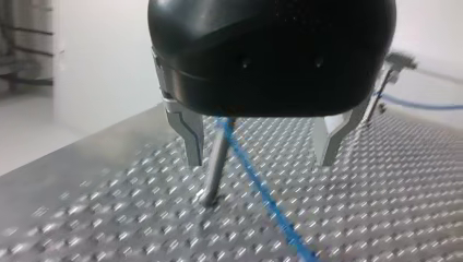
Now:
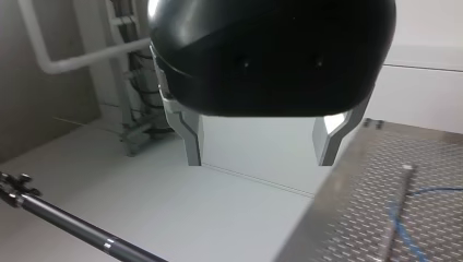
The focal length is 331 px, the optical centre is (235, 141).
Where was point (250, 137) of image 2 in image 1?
[129, 100]
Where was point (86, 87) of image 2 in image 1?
out of view
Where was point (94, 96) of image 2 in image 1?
out of view
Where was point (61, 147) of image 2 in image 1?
out of view
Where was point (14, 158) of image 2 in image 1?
out of view
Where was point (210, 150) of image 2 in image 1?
[79, 111]
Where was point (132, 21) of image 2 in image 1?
out of view
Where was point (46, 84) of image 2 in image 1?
out of view
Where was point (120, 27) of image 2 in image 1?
out of view
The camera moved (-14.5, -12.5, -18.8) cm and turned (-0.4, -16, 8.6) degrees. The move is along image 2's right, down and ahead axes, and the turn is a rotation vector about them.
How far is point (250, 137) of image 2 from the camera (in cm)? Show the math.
Same point in image 1: (129, 100)
Lens distortion: small
Without the rotation = (129, 100) rotated by (0.4, 16, -8.6) degrees = (220, 109)
Disparity in x = 220 - 250 = -30 px
Pixels from centre = 220 - 235 = -15 px
Depth = (focal length × move right - pixels from centre × move ahead) / disparity = (331 × (-14.5) - (-15) × (-18.8)) / (-30) = (-4799.5 - 282) / (-30) = -5081.5 / (-30) = 169.4 cm
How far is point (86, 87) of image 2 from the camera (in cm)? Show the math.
Same point in image 1: out of view, so can't triangulate
Estimated depth ≈ 254.0 cm
